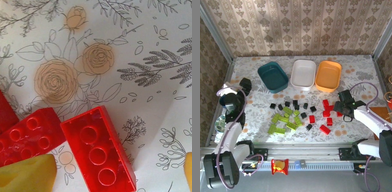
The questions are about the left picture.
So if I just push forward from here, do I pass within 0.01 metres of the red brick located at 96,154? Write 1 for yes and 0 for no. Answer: 0
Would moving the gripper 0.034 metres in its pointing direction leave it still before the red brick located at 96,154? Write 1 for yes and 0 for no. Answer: 0
